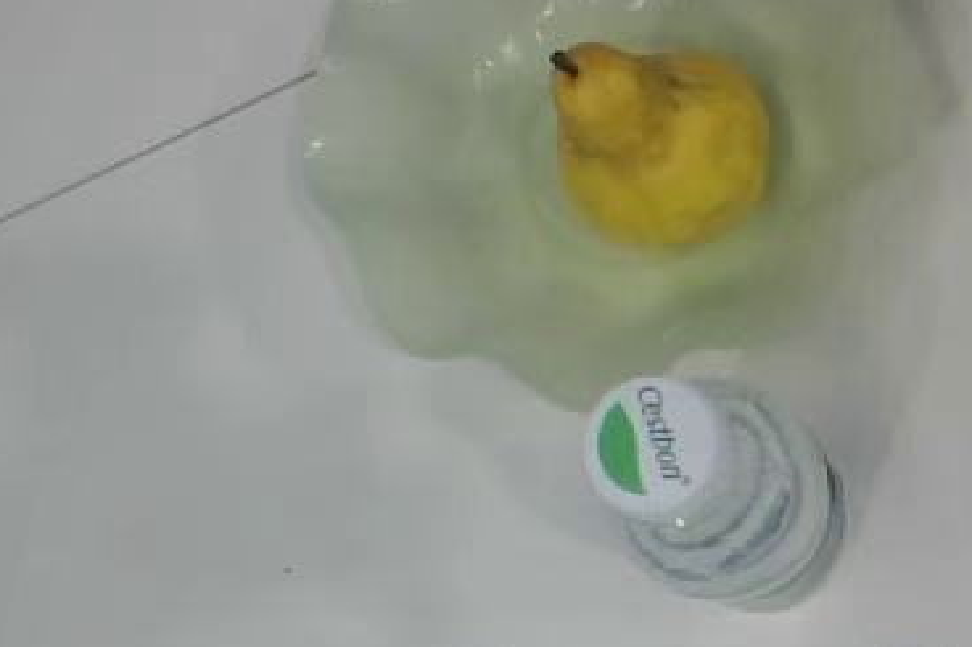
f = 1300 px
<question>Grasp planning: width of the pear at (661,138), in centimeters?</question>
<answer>7.0 cm</answer>
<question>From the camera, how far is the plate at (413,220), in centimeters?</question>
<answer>47.1 cm</answer>
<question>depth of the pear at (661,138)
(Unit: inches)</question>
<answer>16.4 in</answer>
